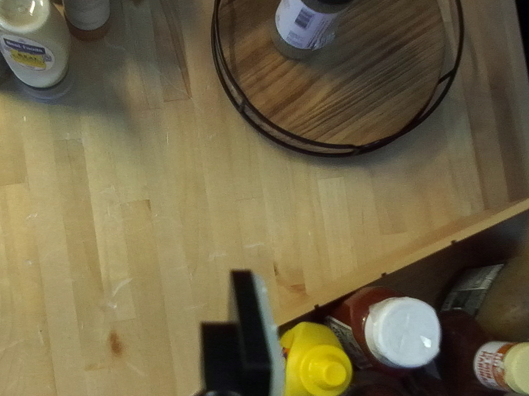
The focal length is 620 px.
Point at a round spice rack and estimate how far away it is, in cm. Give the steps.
Location: (333, 104)
Endpoints: (215, 65), (459, 65)
Span in the image = 459 - 215 = 244 px
Real span ≈ 24.9 cm
Distance from the camera = focal length × real span / span in the image = 620 × 24.9 / 244 = 63.3 cm
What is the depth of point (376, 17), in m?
0.610
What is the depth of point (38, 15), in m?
0.469
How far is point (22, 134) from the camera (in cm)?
59.9
